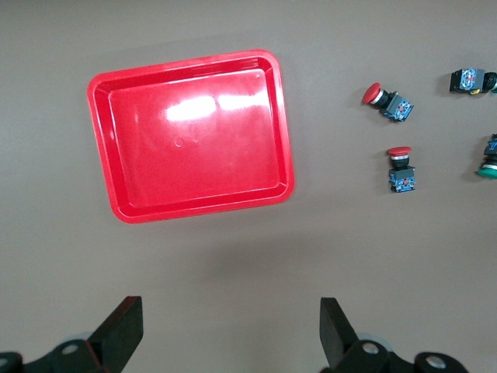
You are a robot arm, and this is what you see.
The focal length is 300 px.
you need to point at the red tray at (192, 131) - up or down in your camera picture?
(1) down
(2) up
2
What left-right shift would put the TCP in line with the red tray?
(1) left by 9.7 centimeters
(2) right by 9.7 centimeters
1
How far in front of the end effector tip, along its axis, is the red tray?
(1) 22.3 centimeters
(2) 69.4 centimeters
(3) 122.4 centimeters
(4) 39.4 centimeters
4
